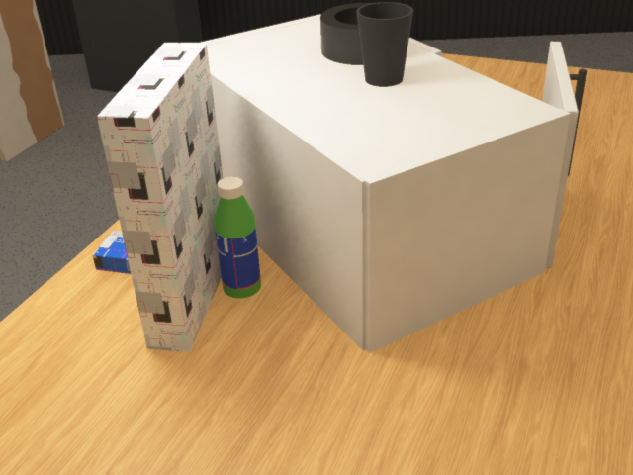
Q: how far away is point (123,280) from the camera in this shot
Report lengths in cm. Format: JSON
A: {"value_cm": 99.0}
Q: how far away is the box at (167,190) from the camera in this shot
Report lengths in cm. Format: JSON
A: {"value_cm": 76.6}
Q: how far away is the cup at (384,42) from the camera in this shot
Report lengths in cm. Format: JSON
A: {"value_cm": 89.3}
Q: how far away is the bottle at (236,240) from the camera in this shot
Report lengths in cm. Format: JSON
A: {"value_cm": 90.1}
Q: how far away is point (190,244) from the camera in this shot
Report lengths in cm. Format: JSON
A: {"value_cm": 84.9}
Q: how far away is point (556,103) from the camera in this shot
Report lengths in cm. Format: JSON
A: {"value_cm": 93.6}
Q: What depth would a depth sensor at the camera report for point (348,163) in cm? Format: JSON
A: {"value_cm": 77.0}
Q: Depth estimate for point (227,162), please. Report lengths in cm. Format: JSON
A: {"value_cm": 104.3}
